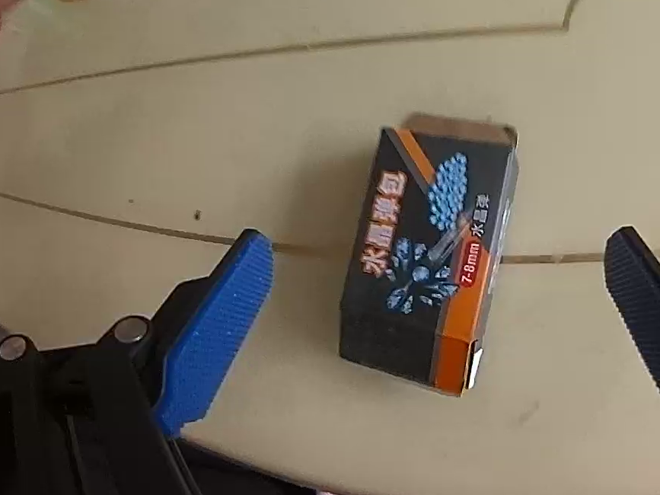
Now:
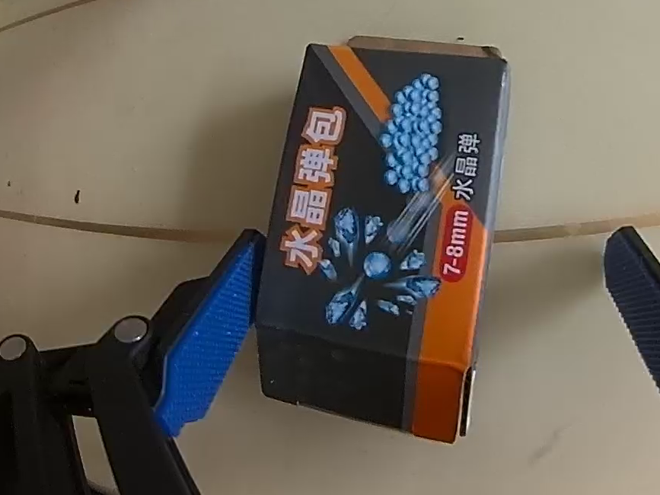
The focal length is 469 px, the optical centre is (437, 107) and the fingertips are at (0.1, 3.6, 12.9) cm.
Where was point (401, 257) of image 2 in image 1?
[436, 270]
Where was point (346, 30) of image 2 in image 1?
[406, 105]
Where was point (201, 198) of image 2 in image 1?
[301, 223]
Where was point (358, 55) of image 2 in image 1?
[415, 137]
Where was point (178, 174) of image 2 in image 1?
[283, 204]
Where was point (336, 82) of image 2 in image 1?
[400, 155]
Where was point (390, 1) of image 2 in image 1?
[439, 87]
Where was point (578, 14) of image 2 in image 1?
[578, 101]
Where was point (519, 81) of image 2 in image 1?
[530, 149]
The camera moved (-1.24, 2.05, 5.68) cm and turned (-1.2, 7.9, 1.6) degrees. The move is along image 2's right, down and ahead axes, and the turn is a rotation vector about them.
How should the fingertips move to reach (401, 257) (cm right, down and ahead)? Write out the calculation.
Match in image 1: (436, 270)
Lens distortion: small
Without the rotation = (436, 270) rotated by (1.2, -7.9, -1.6) degrees = (376, 261)
Disparity in x = 376 - 401 = -25 px
Pixels from centre = 376 - 437 = -61 px
Depth = (focal length * move right - pixels from centre * move ahead) / disparity = (469 * (-1.24) - (-61) * 5.68) / (-25) = (-581.56 - (-346.48)) / (-25) = -235.08 / (-25) = 9.4 cm
Right of the camera = (x - centre x) * depth / focal length = (401 - 437) * 9.4 / 469 = -0.7 cm
Down from the camera = (y - centre y) * depth / focal length = (257 - 107) * 9.4 / 469 = 3.0 cm
From the fingertips = (right, down, depth) - fingertips = (-0.7, 3.0, 9.4) - (0.1, 3.6, 12.9) = (-0.8, -0.6, -3.5) cm
Between the fingers? maybe
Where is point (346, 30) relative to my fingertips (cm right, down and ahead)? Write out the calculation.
Match in image 1: (406, 105)
Lens distortion: small
Without the rotation = (406, 105) rotated by (1.2, -7.9, -1.6) degrees = (340, 97)
Disparity in y = 97 - 30 = 67 px
Pixels from centre = 97 - 107 = -10 px
Depth = (focal length * move down - pixels from centre * move ahead) / disparity = (469 * 2.05 - (-10) * 5.68) / 67 = (961.45 - (-56.8)) / 67 = 1018.25 / 67 = 15.2 cm
Right of the camera = (x - centre x) * depth / focal length = (346 - 437) * 15.2 / 469 = -2.9 cm
Down from the camera = (y - centre y) * depth / focal length = (30 - 107) * 15.2 / 469 = -2.5 cm
From the fingertips = (right, down, depth) - fingertips = (-2.9, -2.5, 15.2) - (0.1, 3.6, 12.9) = (-3.0, -6.1, 2.3) cm
Between the fingers? no
